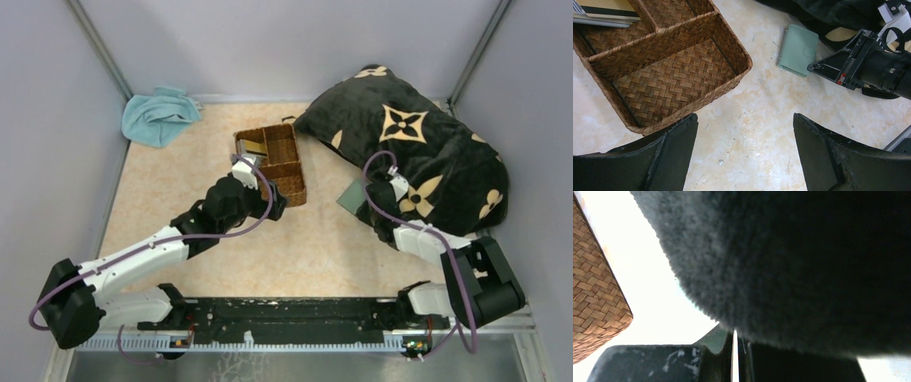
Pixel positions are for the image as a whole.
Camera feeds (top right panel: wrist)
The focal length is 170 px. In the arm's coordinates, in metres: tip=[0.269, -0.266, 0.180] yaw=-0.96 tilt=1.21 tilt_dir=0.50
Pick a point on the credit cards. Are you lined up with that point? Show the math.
Credit cards: pixel (798, 50)
Where the gripper would land if lowered vertically: (717, 136)
Gap right in the picture ≈ 0.171 m
Gap up in the picture ≈ 0.192 m
Picture right, in the arm's axes = (cos(yaw), sin(yaw)) = (cos(-0.96), sin(-0.96)) = (0.574, -0.819)
Picture up, in the arm's axes = (-sin(yaw), cos(yaw)) = (0.819, 0.574)
Move = gap right × picture right + gap up × picture up = 0.171 × (0.574, -0.819) + 0.192 × (0.819, 0.574) = (0.255, -0.030) m
New position = tip + move = (0.269, -0.266) + (0.255, -0.030) = (0.524, -0.296) m
Distance to move = √(0.255² + (-0.030)²) = 0.257 m
Lined up (within 0.02 m)? 0.257 ≥ 0.02, so no
